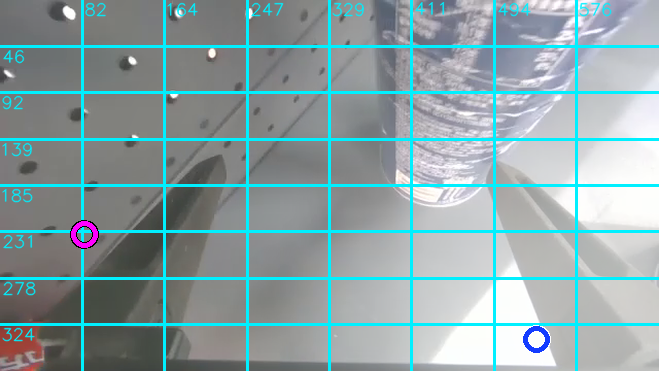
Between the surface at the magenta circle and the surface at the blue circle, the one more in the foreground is the surface at the magenta circle.
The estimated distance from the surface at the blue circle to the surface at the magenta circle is 226 mm.
